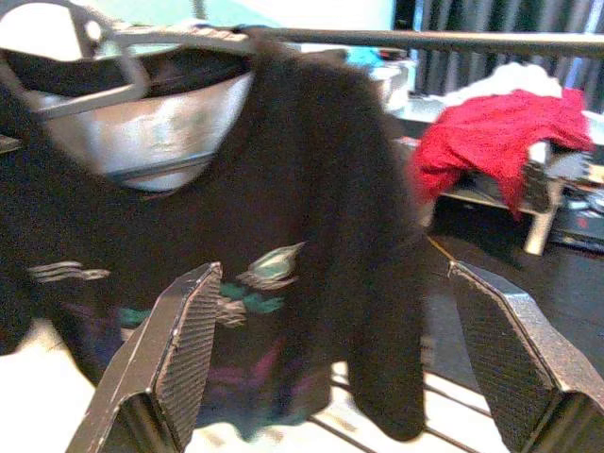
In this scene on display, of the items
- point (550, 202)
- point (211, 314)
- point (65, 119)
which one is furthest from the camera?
point (550, 202)

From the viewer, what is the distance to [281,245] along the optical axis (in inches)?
13.86

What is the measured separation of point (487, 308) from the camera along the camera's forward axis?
0.300ft

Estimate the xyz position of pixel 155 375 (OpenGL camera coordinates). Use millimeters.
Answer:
(-27, -28, -69)

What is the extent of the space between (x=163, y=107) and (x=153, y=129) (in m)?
0.019

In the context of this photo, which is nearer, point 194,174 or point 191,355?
point 191,355

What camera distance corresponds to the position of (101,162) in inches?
11.81

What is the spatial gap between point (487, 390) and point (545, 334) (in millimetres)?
22

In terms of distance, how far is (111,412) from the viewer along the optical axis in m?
0.066

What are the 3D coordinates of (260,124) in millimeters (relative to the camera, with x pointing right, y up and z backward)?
(-31, 72, -280)

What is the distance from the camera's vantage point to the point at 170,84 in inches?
10.87

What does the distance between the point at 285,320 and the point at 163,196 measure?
186mm

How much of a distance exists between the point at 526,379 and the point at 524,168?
50.12 inches

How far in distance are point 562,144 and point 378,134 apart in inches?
50.03

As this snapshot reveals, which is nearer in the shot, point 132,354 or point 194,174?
point 132,354

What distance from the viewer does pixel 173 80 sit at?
275 millimetres

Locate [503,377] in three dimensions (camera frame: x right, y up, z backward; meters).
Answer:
(0.043, -0.034, -0.083)

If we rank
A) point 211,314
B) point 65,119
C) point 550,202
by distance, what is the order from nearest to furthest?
1. point 211,314
2. point 65,119
3. point 550,202

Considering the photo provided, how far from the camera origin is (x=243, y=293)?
0.383 meters

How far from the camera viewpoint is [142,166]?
0.302 meters

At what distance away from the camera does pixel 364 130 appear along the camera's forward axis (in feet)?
0.909

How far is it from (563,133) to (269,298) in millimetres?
1300
